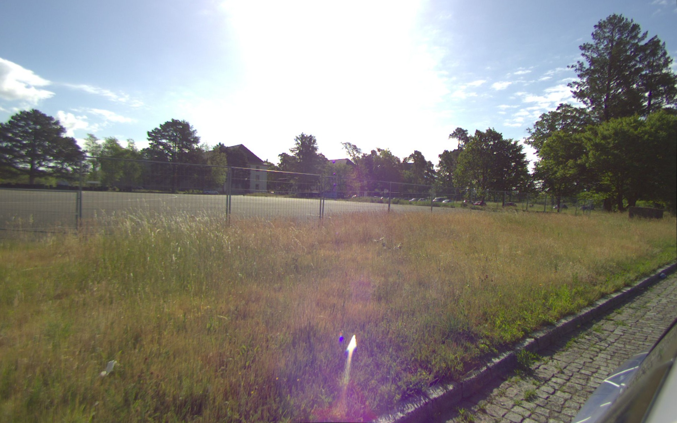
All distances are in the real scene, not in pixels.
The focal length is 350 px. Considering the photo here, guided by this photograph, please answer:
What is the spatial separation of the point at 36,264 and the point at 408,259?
580cm

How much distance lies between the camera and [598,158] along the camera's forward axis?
3627 centimetres

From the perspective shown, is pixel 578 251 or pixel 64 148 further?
pixel 64 148

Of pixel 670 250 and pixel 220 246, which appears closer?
pixel 220 246

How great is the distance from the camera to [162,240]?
554cm

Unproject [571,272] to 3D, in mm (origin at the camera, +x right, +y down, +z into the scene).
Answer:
(4183, 1099, 6164)

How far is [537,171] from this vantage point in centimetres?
4553

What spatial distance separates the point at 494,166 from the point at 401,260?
4766 centimetres

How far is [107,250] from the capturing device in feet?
15.2

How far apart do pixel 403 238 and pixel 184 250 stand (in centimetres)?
491

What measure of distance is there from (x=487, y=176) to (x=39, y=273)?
172 feet

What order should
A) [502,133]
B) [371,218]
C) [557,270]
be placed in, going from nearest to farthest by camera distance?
[557,270]
[371,218]
[502,133]

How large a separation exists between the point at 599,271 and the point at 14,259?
31.9 feet

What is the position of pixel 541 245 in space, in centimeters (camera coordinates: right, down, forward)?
(489, 87, 826)

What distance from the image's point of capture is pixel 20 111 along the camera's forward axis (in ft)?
248

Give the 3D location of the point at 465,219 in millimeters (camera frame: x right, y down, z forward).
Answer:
(3885, 340, 10357)

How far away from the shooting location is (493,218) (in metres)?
11.3

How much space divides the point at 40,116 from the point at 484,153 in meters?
90.6

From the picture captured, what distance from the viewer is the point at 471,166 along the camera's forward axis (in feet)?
170

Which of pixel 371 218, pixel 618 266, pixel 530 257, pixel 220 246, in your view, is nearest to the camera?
pixel 220 246

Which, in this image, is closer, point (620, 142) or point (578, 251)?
point (578, 251)

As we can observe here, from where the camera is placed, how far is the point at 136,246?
4707 mm

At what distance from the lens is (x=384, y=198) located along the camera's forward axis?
6667cm
